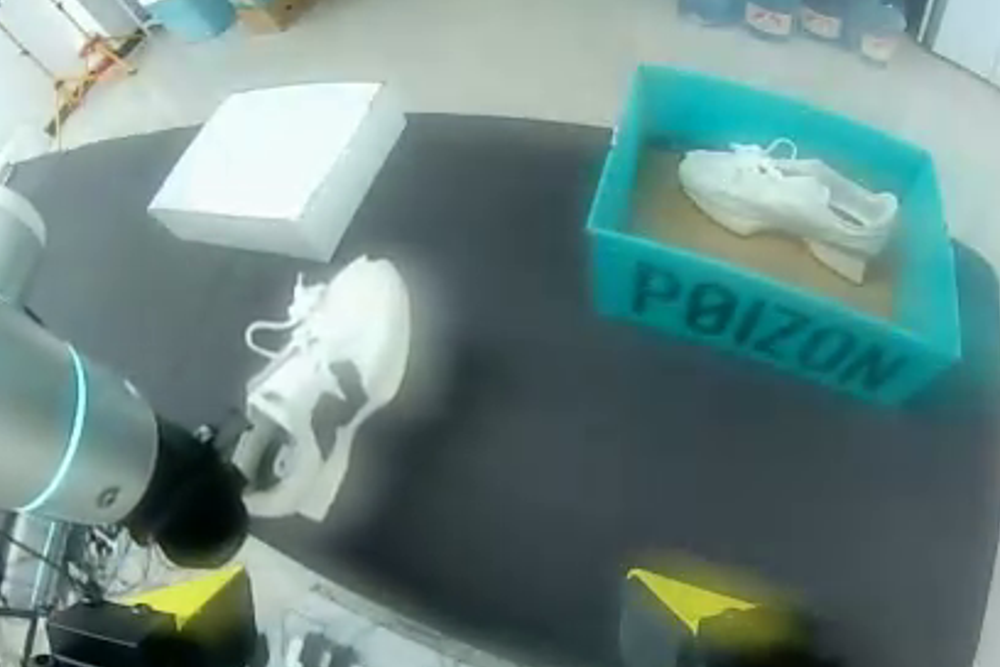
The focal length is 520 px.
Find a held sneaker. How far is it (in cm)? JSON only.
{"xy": [319, 386], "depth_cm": 46.5}
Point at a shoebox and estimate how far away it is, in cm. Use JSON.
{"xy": [756, 300], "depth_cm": 41.8}
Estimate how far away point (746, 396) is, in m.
0.504
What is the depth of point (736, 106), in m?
0.491
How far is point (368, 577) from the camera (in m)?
0.562
